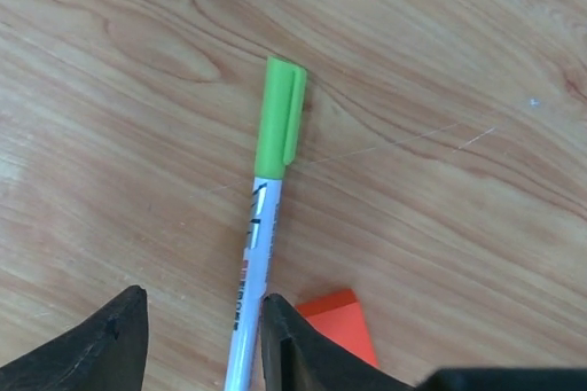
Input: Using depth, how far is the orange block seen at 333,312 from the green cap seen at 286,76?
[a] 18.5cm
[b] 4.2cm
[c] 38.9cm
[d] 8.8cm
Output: [d]
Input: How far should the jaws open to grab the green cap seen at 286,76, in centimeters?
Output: 1.3cm
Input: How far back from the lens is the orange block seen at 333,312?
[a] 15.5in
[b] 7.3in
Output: [b]
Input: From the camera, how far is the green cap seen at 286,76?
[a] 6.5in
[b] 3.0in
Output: [a]
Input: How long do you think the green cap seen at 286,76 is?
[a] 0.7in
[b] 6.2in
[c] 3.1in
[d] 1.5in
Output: [d]
